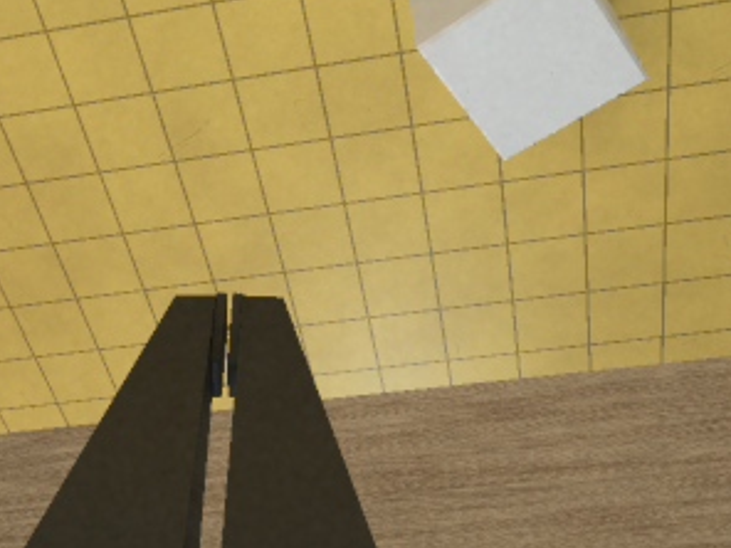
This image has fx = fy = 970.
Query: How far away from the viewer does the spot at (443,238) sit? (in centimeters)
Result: 34.7 centimeters
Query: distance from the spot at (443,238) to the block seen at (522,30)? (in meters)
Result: 0.111 meters
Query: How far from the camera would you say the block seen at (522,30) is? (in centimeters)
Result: 24.9 centimeters
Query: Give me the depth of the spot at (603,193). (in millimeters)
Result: 336 millimeters
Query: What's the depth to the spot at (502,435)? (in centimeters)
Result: 149.5 centimeters
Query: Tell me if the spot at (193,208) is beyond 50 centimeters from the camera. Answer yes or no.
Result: No
